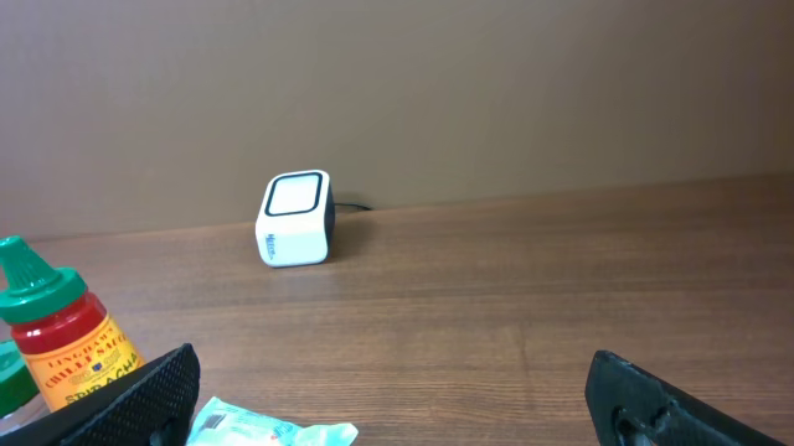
(1) How far to the left or right of where the gripper is pointing is the bottle near column 78, row 352? Answer in cm. Digits only. Positive means right.
Solution: -18.5
(2) Would a 5 cm advance of the TCP along its approach vector fall short of the bottle near column 78, row 352? Yes or no?
Solution: yes
